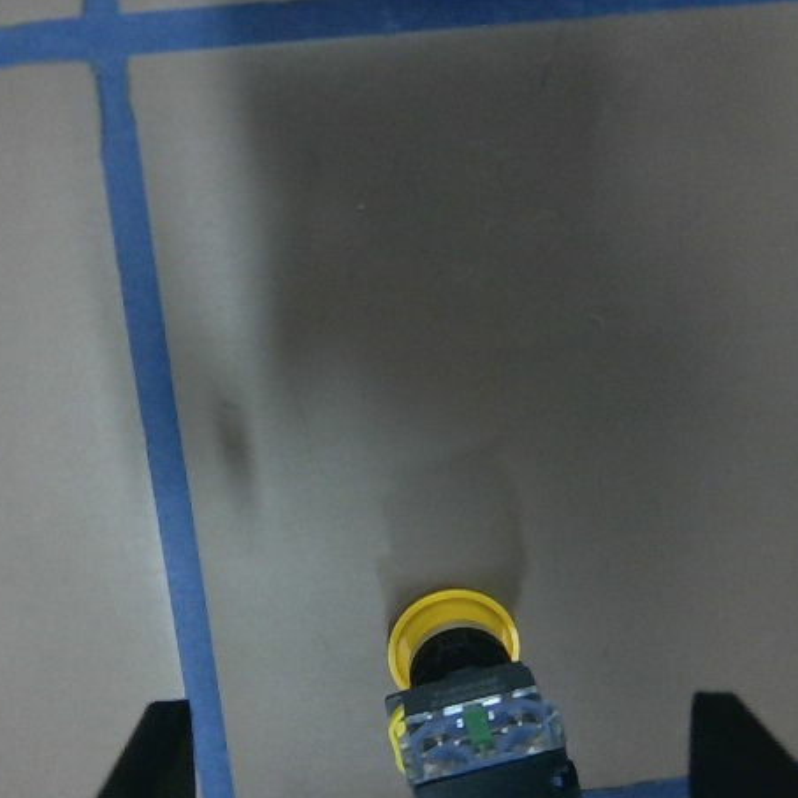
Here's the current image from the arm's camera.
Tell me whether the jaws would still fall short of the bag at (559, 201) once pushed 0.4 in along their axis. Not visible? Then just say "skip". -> skip
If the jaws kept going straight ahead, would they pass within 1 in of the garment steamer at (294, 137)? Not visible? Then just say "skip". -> skip
